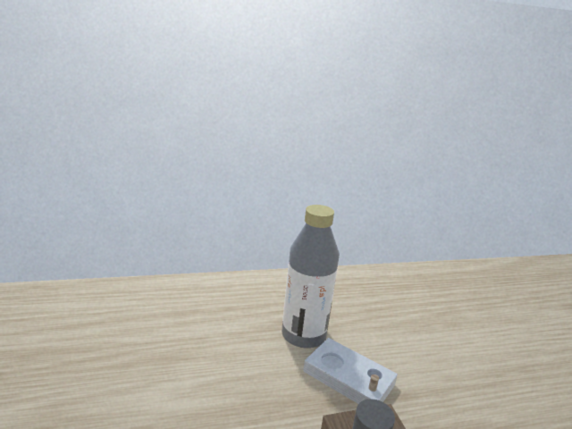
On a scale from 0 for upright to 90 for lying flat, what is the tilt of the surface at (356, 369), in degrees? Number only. 90
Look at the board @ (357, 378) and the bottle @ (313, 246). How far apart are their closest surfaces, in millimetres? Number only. 8
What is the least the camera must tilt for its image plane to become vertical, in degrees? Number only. 24
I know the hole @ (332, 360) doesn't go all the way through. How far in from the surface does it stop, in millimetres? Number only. 4
